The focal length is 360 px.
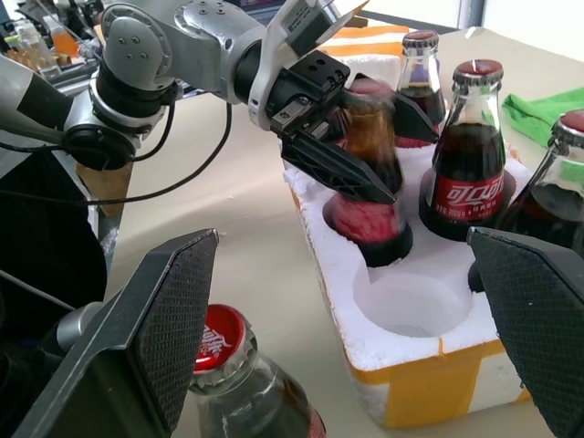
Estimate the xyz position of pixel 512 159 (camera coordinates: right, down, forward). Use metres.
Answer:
(0.171, -0.045, 0.273)

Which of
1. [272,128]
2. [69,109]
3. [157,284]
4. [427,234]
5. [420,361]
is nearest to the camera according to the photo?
[157,284]

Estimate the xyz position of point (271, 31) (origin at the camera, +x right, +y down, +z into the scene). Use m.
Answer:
(-0.010, -0.105, 0.201)

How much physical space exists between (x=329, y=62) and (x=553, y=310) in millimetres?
206

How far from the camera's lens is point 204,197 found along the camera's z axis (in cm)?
49.0

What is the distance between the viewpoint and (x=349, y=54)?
20.55 inches

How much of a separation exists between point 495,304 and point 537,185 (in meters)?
0.123

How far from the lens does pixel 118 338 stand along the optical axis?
0.057 m

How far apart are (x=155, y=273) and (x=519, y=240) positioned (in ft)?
0.266

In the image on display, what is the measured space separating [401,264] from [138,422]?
22.8cm

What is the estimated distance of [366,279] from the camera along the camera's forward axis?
233 millimetres

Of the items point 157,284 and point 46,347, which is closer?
point 157,284

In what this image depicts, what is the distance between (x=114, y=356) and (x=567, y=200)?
20.3cm

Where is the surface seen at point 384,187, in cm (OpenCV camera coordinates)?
(6.0, -1.9, 22.5)

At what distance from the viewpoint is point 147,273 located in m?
0.070

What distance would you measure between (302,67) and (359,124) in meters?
0.052

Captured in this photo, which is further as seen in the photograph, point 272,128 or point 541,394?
point 272,128

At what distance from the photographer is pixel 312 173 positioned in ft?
0.782

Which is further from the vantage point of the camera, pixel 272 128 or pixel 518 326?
pixel 272 128

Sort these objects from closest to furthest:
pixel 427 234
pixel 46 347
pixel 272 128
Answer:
pixel 272 128, pixel 427 234, pixel 46 347

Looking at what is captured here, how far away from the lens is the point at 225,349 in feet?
0.377

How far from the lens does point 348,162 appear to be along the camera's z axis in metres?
0.218

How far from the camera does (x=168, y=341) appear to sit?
0.067m
